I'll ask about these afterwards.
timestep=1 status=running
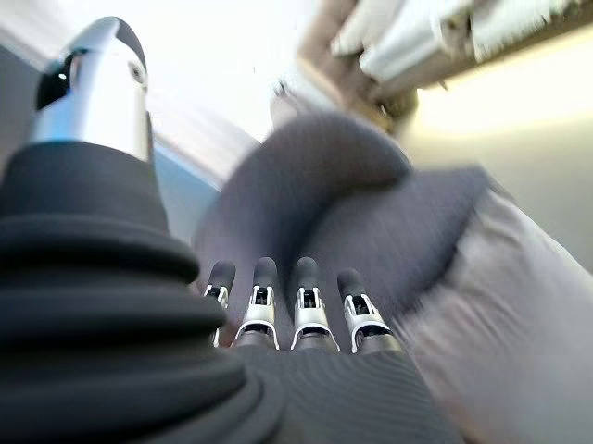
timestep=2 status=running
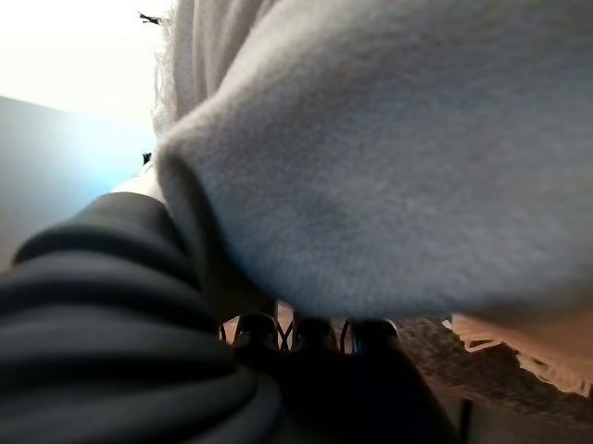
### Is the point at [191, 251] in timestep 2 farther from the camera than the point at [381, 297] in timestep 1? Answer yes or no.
No.

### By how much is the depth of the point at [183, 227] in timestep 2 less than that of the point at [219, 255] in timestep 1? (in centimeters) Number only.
86.7

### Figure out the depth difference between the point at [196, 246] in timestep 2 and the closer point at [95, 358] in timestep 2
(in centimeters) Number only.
2.2

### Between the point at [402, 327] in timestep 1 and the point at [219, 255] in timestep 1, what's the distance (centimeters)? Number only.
57.3

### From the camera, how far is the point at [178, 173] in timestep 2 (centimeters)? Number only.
6.2

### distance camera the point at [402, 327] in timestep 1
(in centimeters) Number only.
54.5

